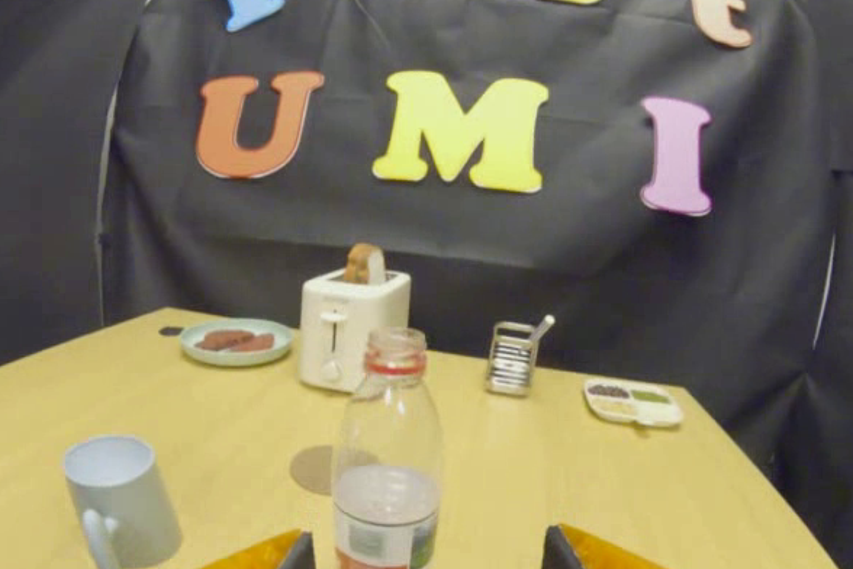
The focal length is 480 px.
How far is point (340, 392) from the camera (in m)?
0.620
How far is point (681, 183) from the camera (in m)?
0.814
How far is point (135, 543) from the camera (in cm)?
27.8
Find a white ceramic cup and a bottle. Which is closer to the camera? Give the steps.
White ceramic cup: pixel (113, 481), depth ≈ 26.5 cm
Bottle: pixel (385, 463), depth ≈ 22.4 cm
Comparison: 22.4 < 26.5
Closer: bottle
